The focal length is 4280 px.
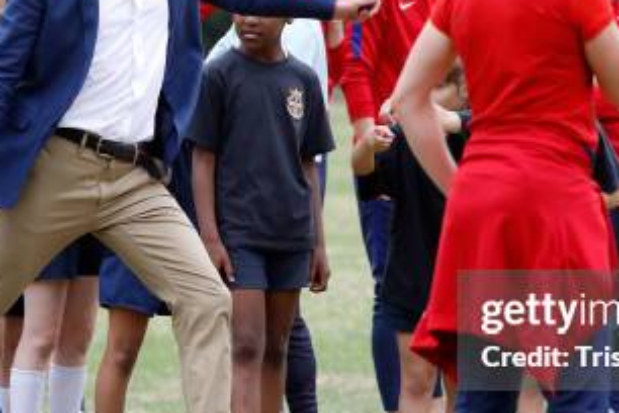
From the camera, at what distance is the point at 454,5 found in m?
11.5

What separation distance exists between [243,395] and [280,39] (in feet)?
4.52

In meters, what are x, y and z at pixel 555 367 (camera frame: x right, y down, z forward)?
(0.65, 0.43, 11.35)

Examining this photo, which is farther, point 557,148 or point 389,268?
point 389,268

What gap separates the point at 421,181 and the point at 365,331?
1300 centimetres

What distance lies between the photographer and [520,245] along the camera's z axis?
1127 cm

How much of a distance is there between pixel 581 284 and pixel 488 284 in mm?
249

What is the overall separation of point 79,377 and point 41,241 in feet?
6.40

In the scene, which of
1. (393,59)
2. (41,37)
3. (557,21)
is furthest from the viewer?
(393,59)

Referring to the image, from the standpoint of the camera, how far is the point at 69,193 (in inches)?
572

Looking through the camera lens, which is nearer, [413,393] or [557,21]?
[557,21]

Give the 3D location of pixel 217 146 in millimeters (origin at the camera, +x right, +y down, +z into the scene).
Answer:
(-344, -223, 15987)

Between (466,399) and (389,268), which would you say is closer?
(466,399)

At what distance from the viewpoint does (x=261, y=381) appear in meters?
16.6

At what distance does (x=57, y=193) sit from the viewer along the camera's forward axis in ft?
47.6

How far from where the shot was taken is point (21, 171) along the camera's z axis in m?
14.4

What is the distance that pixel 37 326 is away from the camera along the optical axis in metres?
16.3

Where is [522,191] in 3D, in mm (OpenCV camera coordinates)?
(560, -40, 11222)

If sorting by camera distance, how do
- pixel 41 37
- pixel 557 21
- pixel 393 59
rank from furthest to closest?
pixel 393 59, pixel 41 37, pixel 557 21

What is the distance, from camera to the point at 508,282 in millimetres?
11340

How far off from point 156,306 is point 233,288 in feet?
1.86

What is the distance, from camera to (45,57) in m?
14.4

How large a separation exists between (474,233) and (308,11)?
3.39 meters
